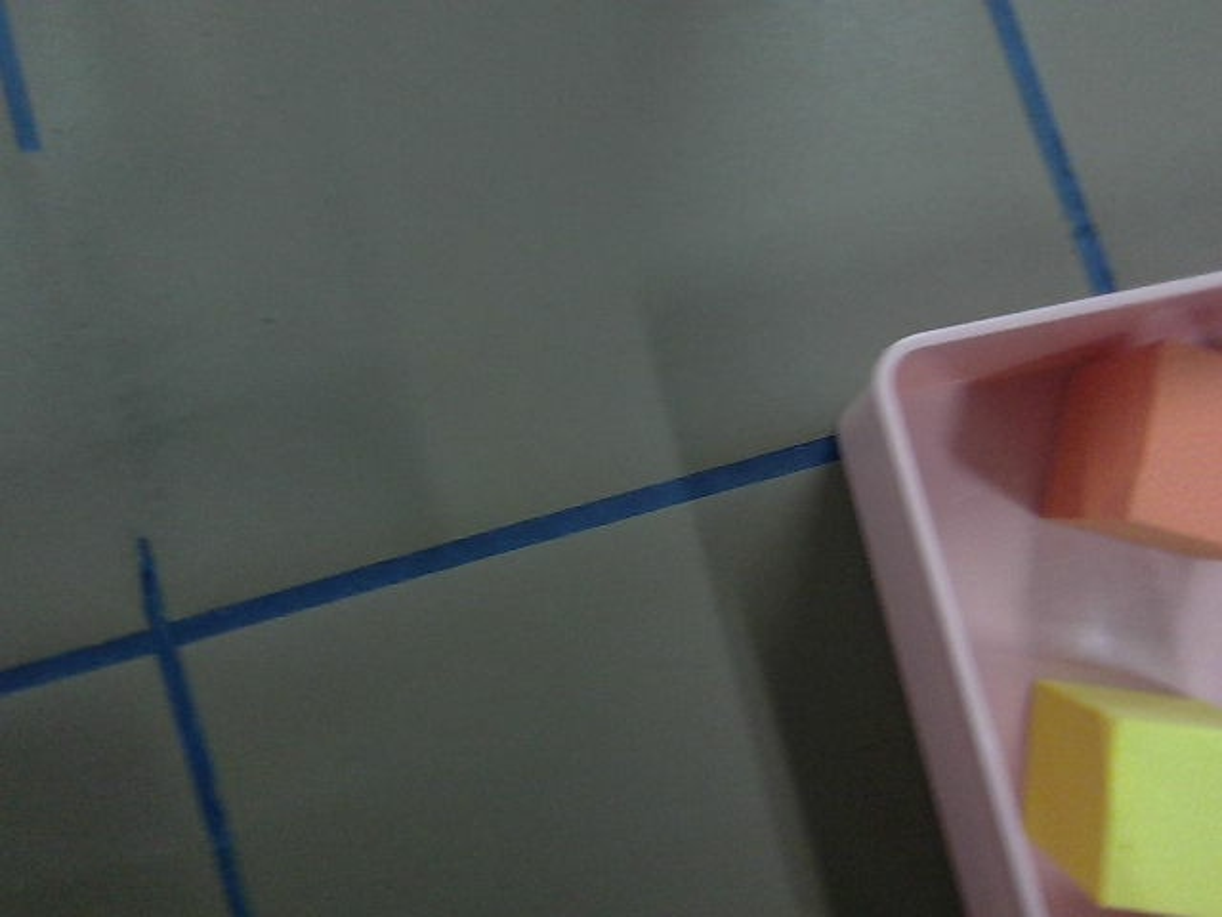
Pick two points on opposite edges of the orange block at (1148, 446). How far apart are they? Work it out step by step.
Physical size ≈ 7.0 cm
Edges: (1130, 538), (1169, 343)
Size in pixels = √((1169 − 1130)² + (538 − 343)²) = 199 px
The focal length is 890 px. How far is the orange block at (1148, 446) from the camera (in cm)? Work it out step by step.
Distance from the camera = focal length × physical size ÷ size in pixels = 890 × 7.0 ÷ 199 = 31.3 cm
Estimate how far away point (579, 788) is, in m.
0.341
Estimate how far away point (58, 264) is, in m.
0.355
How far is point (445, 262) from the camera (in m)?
0.353
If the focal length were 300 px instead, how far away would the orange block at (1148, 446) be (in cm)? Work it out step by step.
Distance from the camera = focal length × physical size ÷ size in pixels = 300 × 7.0 ÷ 199 = 10.6 cm
